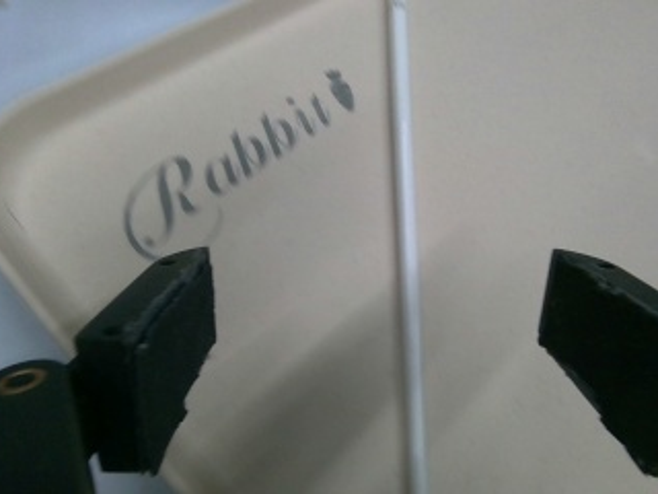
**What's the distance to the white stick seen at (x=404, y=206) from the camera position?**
16.2cm.

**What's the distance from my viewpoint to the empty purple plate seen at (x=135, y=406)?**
I can't tell, because I don't see any empty purple plate.

